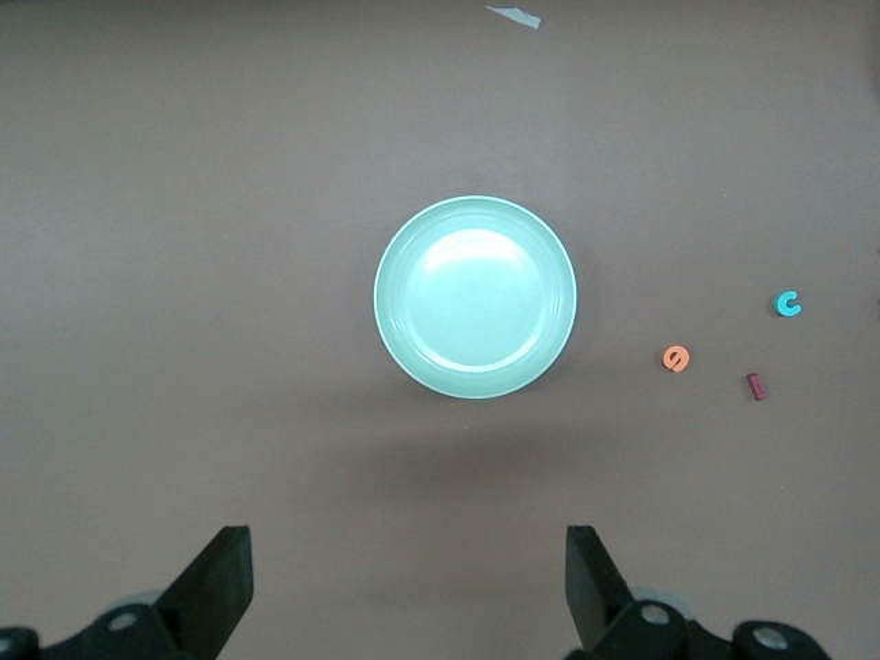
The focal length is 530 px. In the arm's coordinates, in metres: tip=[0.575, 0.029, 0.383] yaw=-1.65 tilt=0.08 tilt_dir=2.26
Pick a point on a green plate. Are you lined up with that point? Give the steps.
Green plate: at (473, 297)
Spot straight below the gripper: (456, 342)
Gap right in the picture ≈ 0.019 m
Gap up in the picture ≈ 0.045 m
Picture right, in the arm's axes = (cos(yaw), sin(yaw)) = (cos(-1.65), sin(-1.65)) = (-0.079, -0.997)
Picture up, in the arm's axes = (-sin(yaw), cos(yaw)) = (0.997, -0.079)
Move = gap right × picture right + gap up × picture up = 0.019 × (-0.079, -0.997) + 0.045 × (0.997, -0.079) = (0.043, -0.022) m
New position = tip + move = (0.575, 0.029) + (0.043, -0.022) = (0.618, 0.007) m
Distance to move = √(0.043² + (-0.022)²) = 0.048 m
Lined up (within 0.02 m)? 0.048 ≥ 0.02, so no
